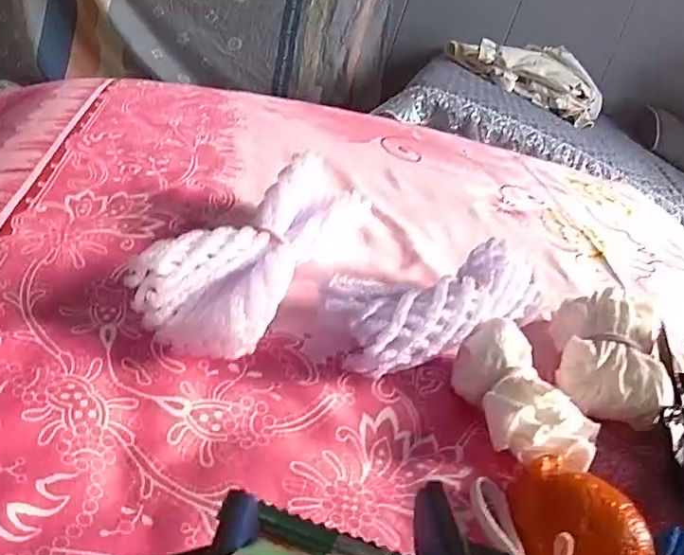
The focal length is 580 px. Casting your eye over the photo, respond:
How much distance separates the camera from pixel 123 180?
33.6 cm

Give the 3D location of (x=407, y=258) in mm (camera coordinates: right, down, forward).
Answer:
(39, -12, 348)

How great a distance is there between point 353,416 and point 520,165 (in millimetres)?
431

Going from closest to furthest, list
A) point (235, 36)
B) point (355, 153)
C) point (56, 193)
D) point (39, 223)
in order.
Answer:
point (39, 223) → point (56, 193) → point (355, 153) → point (235, 36)

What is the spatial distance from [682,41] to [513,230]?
205.1cm

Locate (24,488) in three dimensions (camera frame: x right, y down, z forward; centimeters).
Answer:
(-10.1, 6.4, 15.6)

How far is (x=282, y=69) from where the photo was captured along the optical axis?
5.827 feet

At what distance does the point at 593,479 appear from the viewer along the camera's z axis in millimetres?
196

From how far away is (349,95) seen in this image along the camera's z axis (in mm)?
1825

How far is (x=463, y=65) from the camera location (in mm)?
1709

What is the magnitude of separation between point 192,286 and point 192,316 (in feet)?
0.042

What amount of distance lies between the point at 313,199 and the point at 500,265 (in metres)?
0.102

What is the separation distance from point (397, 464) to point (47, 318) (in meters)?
0.157

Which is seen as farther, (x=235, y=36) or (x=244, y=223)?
(x=235, y=36)

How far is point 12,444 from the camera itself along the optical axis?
168 mm

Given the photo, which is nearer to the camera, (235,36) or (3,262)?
(3,262)

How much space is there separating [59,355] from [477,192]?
35.9 cm

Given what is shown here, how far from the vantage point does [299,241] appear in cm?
27.7

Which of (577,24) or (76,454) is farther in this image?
(577,24)

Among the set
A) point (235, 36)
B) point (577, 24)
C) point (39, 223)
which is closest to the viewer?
point (39, 223)

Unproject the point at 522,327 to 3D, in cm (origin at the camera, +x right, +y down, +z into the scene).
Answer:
(10.2, 2.6, 31.9)

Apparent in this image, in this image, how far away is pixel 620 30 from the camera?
6.247ft

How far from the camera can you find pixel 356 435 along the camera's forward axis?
0.223 m
